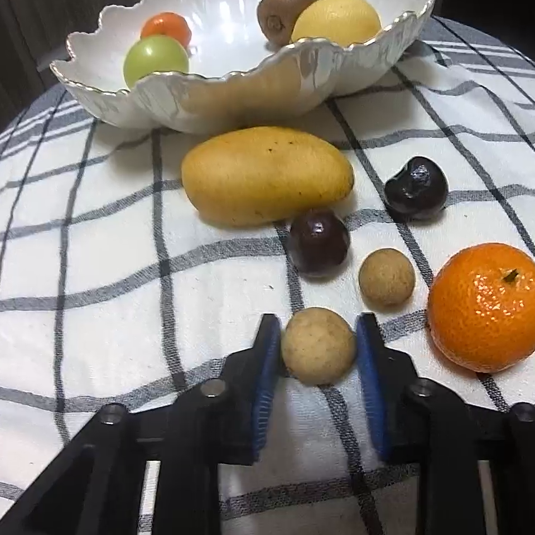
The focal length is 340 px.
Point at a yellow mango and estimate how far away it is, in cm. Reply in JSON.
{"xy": [266, 176], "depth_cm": 13.7}
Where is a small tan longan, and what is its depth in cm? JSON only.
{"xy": [319, 349], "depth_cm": 10.4}
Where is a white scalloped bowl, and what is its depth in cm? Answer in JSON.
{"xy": [221, 98], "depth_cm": 14.2}
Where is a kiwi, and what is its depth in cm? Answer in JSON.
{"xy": [288, 9], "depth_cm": 21.4}
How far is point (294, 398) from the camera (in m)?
0.112
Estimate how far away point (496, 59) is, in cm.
26.8
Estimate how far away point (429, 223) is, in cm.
15.8
